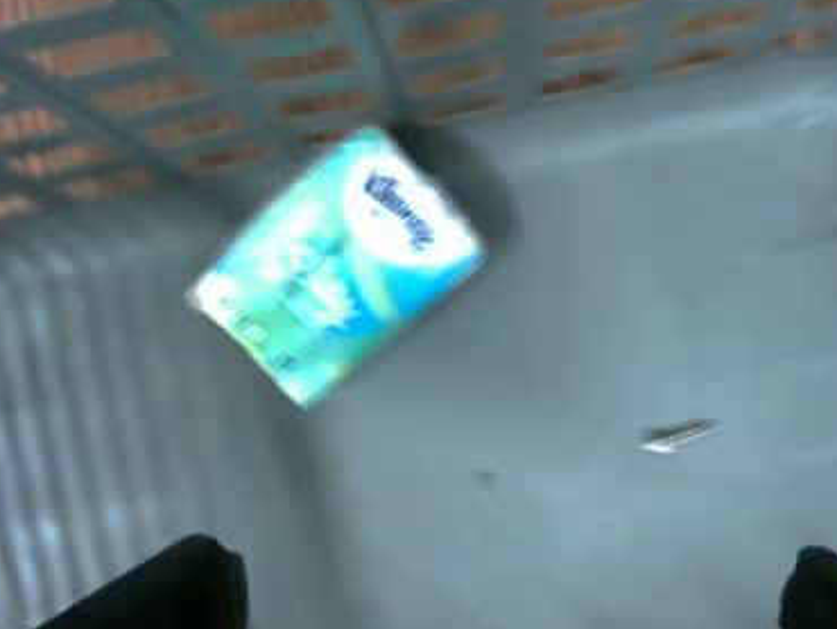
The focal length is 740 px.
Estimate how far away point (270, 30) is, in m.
0.160
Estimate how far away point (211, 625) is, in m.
0.091
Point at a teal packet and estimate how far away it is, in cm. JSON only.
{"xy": [358, 247], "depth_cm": 21.4}
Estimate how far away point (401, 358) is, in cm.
24.7
